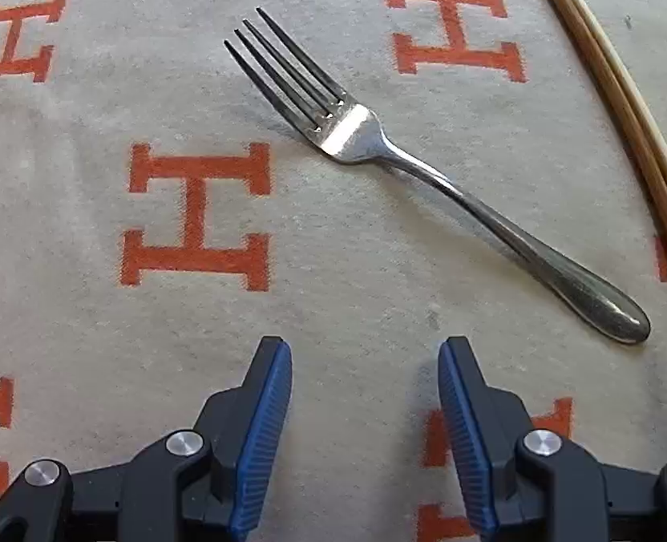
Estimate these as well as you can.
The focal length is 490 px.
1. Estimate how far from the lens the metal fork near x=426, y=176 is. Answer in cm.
Looks like 14.0 cm.
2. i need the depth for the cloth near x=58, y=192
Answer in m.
0.142 m from the camera.
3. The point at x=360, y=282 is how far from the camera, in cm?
Depth: 13.9 cm.
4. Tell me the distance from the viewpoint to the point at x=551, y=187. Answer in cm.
Looks like 14.5 cm.
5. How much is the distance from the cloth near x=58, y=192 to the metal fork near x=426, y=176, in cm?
I'd say 11.7 cm.
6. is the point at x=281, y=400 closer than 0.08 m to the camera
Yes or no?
no
